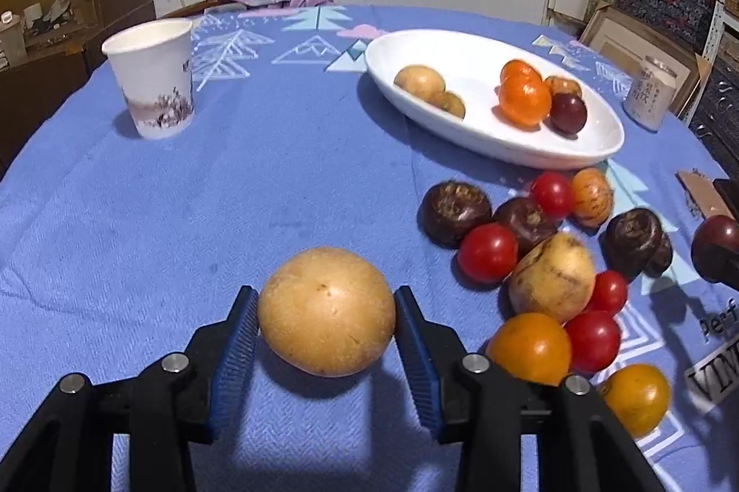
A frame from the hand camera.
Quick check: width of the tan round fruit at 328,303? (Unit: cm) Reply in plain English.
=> The real width of the tan round fruit at 328,303 is roughly 4 cm.
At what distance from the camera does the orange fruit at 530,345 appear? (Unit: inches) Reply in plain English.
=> From where the picture was taken, the orange fruit at 530,345 is about 4 in away.
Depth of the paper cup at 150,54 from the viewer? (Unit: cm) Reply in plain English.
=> In camera coordinates, the paper cup at 150,54 has a depth of 21 cm.
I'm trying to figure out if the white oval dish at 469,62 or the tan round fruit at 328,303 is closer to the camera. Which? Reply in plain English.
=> Of the white oval dish at 469,62 and the tan round fruit at 328,303, the camera is closer to the tan round fruit.
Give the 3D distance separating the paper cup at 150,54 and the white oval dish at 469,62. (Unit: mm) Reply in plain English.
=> The paper cup at 150,54 and the white oval dish at 469,62 sit about 329 mm from each other.
